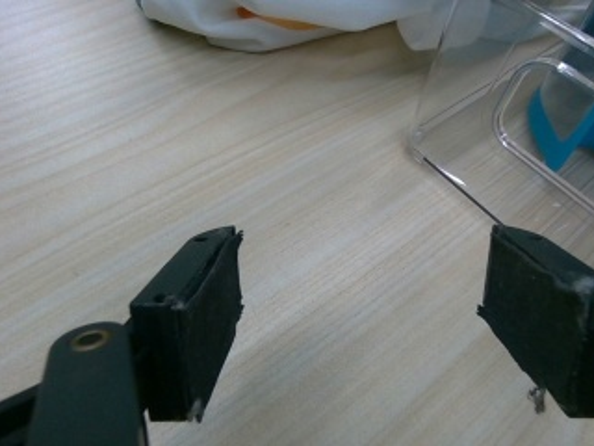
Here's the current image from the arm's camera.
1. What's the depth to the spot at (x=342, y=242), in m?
0.154 m
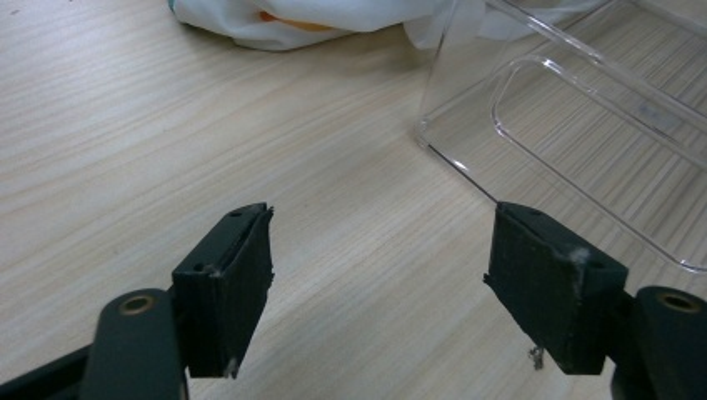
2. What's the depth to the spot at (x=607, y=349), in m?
0.068 m
